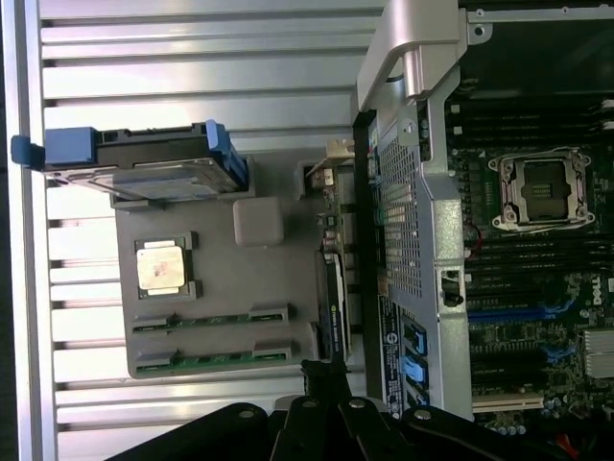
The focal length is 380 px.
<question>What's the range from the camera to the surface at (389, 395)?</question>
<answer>0.358 metres</answer>
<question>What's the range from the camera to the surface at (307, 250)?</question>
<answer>0.368 metres</answer>
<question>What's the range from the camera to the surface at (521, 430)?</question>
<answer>0.351 metres</answer>
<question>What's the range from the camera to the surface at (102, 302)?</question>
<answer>0.369 metres</answer>
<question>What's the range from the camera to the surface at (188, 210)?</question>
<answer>0.365 metres</answer>
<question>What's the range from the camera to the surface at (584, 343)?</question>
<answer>0.358 metres</answer>
